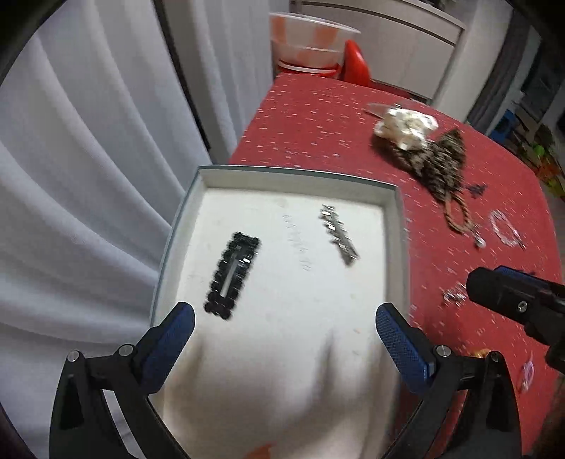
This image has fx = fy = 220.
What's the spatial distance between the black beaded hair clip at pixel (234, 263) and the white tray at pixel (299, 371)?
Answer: Roughly 11.4 centimetres.
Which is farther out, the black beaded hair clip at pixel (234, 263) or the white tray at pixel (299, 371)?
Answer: The black beaded hair clip is deeper.
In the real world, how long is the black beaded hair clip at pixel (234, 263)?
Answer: 8.0 centimetres or so.
